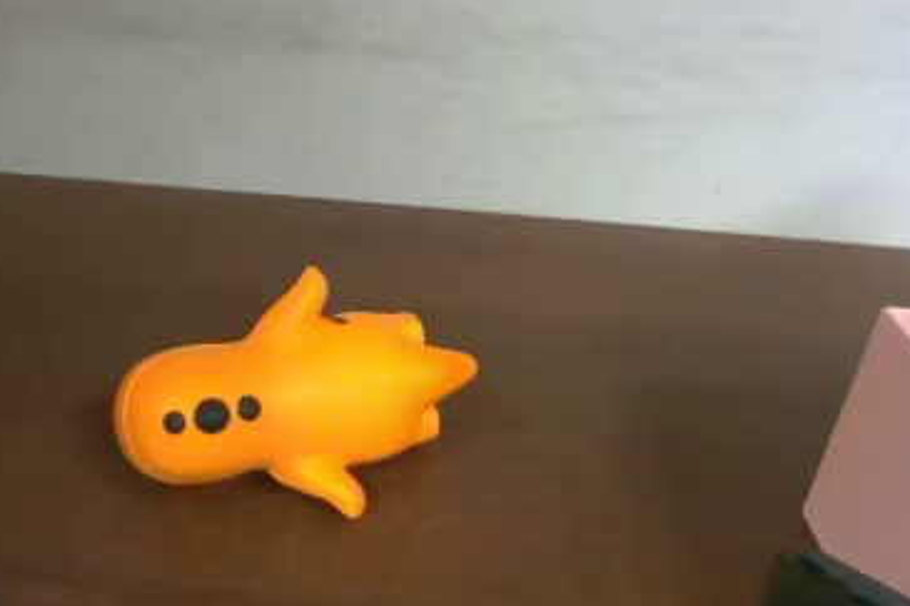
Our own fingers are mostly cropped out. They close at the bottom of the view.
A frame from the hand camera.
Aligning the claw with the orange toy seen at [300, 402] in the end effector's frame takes 34 mm left and 107 mm down.
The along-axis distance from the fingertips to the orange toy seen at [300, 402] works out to 207 mm.
